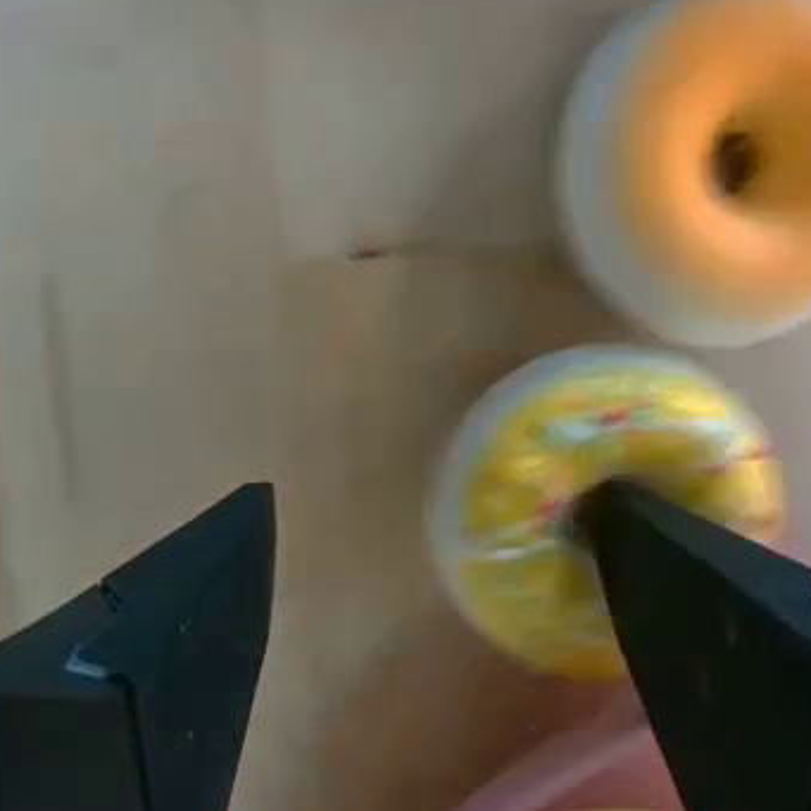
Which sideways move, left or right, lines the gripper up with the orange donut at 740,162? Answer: Right
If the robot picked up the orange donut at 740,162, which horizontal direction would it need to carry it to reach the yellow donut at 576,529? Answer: Left
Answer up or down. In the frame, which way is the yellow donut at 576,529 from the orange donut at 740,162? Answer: Down
